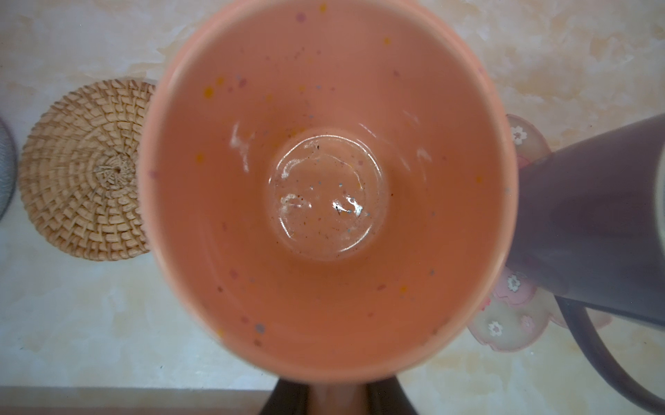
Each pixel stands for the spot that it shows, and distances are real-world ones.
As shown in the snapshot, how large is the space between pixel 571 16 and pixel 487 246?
271mm

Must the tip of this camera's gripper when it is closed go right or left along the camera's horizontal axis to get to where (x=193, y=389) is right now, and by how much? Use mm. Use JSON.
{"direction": "left", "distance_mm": 85}

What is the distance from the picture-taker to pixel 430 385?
6.00 inches

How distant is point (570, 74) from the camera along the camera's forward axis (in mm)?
194

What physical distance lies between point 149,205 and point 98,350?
15.1cm

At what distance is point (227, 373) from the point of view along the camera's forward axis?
5.62 inches

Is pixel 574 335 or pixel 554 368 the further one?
pixel 554 368

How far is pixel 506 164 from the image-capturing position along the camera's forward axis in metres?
0.061

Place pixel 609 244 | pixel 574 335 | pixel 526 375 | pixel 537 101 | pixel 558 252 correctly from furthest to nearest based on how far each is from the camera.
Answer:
1. pixel 537 101
2. pixel 526 375
3. pixel 574 335
4. pixel 558 252
5. pixel 609 244

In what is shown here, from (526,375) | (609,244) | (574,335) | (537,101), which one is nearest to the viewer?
(609,244)

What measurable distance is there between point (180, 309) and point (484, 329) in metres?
0.201

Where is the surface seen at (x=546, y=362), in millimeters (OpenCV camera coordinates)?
(147, 104, 161)

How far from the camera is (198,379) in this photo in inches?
5.55

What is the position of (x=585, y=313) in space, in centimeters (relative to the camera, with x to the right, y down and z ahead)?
(14.7, 6.1, 13.5)

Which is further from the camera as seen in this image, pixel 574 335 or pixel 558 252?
pixel 574 335

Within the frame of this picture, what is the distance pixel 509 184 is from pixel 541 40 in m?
0.224

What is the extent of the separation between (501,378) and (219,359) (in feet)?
0.609

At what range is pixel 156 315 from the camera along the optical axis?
0.472 feet

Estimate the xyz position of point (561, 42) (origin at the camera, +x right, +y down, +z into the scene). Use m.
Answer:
(0.194, -0.126, 0.197)

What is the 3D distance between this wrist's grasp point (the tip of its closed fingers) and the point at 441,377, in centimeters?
10.9

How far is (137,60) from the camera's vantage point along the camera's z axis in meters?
0.162

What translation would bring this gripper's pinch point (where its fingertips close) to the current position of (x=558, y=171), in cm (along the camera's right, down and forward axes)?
(11.3, -6.5, 2.2)

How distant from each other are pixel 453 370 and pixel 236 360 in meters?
0.142

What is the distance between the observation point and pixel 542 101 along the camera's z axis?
0.188 m

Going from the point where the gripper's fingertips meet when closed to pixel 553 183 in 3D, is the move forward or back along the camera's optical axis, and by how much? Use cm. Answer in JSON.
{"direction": "forward", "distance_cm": 2.1}

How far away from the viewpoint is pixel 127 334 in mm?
141

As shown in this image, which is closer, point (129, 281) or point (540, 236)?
point (540, 236)
